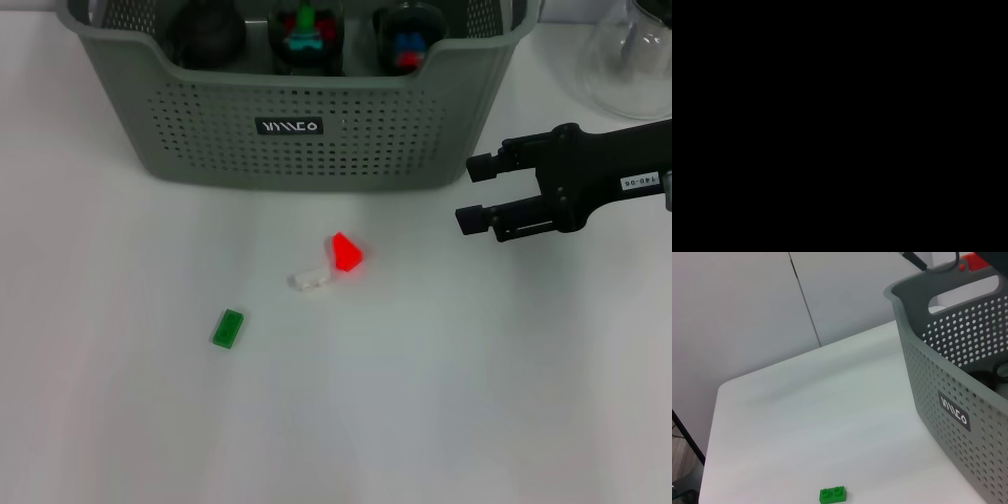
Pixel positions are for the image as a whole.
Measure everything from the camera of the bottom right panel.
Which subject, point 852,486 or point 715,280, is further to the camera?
point 715,280

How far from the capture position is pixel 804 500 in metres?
0.415

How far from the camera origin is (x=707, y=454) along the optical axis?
1.840ft

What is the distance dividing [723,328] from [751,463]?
38.0 centimetres

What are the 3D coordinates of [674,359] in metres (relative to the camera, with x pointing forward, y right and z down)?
(0.767, -0.383, -0.042)

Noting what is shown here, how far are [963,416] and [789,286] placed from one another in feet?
1.863

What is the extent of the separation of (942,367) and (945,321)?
0.198 meters

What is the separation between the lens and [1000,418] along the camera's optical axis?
248 millimetres

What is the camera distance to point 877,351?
0.703 metres

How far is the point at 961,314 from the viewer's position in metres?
0.478

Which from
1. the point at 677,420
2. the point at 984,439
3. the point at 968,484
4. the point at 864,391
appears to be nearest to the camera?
the point at 984,439

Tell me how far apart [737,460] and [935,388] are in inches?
13.33

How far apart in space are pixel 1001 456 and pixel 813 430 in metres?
0.313

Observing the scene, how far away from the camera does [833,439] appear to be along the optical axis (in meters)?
0.496

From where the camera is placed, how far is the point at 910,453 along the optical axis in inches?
16.91

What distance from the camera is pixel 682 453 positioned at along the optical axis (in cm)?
189.1

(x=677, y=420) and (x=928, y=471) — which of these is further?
(x=677, y=420)

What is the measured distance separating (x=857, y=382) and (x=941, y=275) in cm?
25.0

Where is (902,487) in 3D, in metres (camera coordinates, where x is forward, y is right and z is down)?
(0.388, 0.074, 0.130)

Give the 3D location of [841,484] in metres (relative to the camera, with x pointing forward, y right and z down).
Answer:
(0.419, 0.002, 0.136)

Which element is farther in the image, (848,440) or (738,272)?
(738,272)

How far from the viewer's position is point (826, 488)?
1.329 feet

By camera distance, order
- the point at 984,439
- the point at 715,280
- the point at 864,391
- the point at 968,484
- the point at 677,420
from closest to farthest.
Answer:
the point at 984,439
the point at 968,484
the point at 864,391
the point at 715,280
the point at 677,420
